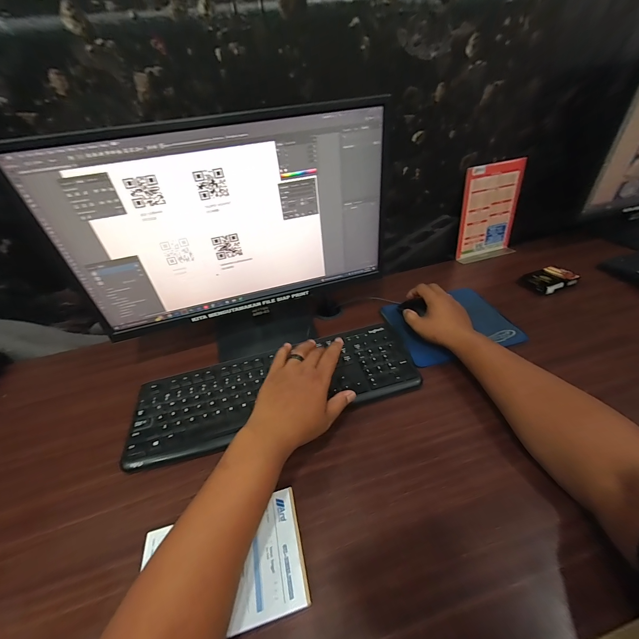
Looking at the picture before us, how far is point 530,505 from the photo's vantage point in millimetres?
319

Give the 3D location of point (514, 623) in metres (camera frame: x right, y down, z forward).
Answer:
(0.172, 0.268, 0.252)

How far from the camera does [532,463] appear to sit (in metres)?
0.348

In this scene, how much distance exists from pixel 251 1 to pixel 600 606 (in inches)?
30.75

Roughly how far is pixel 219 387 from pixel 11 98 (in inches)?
19.18

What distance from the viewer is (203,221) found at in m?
0.425

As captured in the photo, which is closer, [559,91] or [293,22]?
[293,22]

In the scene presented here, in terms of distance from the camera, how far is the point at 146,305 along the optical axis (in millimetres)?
471

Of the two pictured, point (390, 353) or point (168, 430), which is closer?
point (168, 430)

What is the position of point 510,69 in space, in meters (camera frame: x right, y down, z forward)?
(0.348, -0.456, 0.523)

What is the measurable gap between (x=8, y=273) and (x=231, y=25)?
1.819 feet

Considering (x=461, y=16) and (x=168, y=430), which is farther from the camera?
(x=461, y=16)

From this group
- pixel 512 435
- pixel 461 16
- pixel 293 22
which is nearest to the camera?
pixel 512 435

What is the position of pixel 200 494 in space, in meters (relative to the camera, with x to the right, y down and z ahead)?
(-0.109, 0.161, 0.264)

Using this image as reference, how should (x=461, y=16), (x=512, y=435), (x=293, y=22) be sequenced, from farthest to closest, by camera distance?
1. (x=461, y=16)
2. (x=293, y=22)
3. (x=512, y=435)

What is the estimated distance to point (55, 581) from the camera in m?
0.306

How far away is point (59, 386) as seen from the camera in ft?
1.729

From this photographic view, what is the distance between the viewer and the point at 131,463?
1.259 feet

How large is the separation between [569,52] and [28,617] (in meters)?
1.109

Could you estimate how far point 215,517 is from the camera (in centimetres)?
25.0

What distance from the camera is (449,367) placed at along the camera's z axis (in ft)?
1.545

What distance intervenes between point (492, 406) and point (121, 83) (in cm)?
69.6

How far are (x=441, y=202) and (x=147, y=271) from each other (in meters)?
0.625
